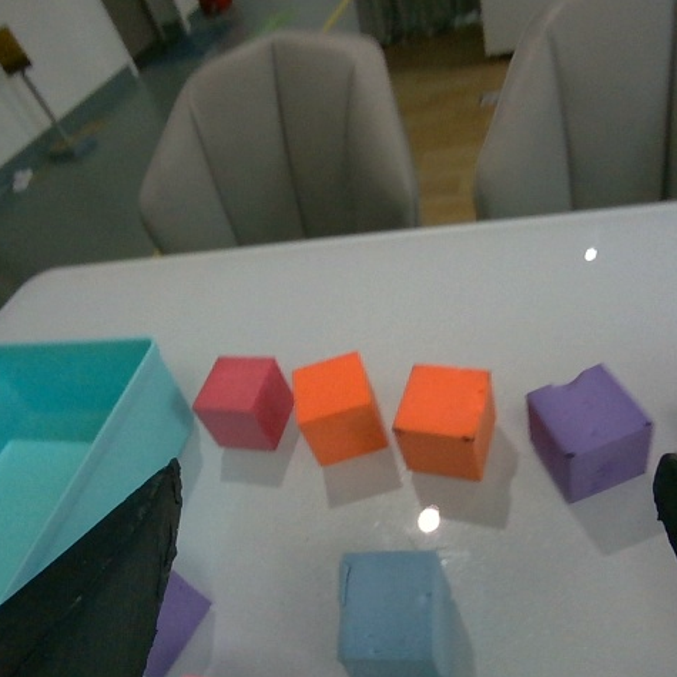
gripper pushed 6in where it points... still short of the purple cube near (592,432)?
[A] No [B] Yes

[B] Yes

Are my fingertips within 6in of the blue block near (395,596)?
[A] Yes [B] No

[B] No

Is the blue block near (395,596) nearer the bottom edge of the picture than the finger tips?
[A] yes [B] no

[A] yes

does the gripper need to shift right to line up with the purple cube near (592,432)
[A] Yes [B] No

[A] Yes

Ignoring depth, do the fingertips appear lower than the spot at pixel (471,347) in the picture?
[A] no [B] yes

[B] yes

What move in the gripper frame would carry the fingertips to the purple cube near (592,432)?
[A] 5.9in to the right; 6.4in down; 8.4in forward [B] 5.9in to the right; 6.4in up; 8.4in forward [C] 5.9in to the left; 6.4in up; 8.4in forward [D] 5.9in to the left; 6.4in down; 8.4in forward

[A] 5.9in to the right; 6.4in down; 8.4in forward

